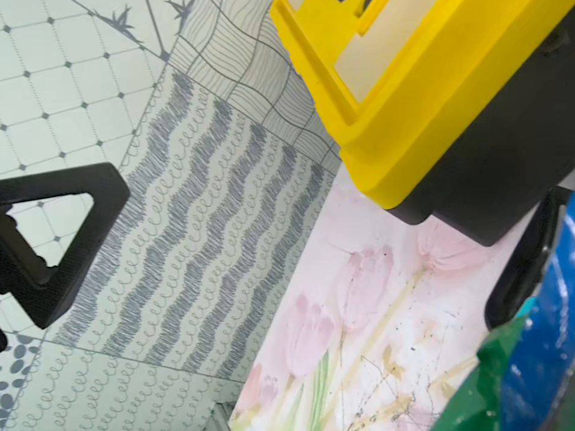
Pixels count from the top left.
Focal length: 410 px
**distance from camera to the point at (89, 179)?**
Maybe 19.4 centimeters.

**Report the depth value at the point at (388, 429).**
About 35.7 centimeters from the camera.

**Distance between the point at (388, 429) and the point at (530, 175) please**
Estimated: 24.3 centimeters.

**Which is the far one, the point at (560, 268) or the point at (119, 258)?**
The point at (119, 258), it's more distant.

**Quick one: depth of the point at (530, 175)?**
Somewhere near 30.0 centimeters.

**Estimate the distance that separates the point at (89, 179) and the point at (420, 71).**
It's about 18.4 centimeters.

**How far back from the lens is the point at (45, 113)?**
Its depth is about 50.0 centimeters.

